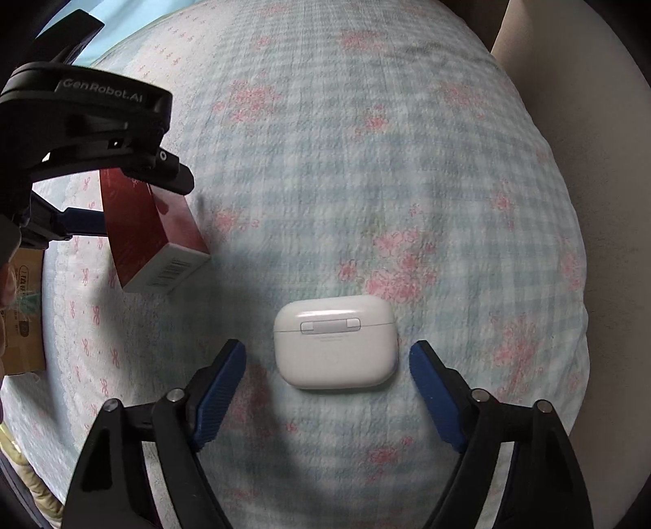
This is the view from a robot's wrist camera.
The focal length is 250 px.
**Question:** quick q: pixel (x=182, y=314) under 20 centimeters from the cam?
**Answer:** yes

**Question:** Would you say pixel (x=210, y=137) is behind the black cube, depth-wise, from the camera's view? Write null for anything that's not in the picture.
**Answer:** null

